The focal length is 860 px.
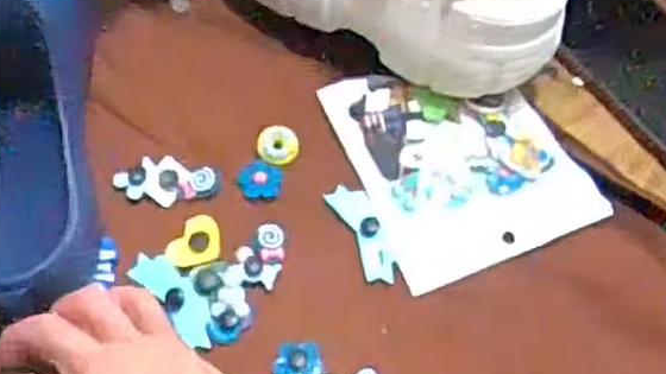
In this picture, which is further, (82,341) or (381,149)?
(381,149)

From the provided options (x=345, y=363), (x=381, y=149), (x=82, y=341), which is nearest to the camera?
(x=82, y=341)

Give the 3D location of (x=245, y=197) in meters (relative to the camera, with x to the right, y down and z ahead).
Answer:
(-0.050, 0.006, 0.486)

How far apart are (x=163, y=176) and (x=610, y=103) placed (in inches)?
10.68

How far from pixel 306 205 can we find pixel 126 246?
0.102 m

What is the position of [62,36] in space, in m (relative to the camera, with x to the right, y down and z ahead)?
(-0.145, -0.081, 0.454)

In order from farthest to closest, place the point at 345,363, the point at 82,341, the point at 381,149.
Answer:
the point at 381,149
the point at 345,363
the point at 82,341

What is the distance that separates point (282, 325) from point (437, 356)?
0.264 feet

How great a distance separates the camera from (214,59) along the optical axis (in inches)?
21.44

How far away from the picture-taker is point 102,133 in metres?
0.499

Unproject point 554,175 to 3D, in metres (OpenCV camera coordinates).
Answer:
(0.122, -0.007, 0.483)

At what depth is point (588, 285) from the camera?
453 millimetres

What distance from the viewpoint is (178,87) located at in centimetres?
53.0

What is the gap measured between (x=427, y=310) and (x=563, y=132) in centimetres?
13.8

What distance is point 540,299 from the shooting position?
0.450 m

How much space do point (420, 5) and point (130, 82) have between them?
18.7 centimetres

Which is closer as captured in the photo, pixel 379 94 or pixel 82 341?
pixel 82 341

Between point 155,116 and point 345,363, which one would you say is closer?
point 345,363

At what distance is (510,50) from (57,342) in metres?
0.273

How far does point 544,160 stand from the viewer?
48.7cm

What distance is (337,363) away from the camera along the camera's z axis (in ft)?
1.458

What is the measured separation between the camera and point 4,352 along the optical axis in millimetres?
415

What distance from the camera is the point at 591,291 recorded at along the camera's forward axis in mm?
450
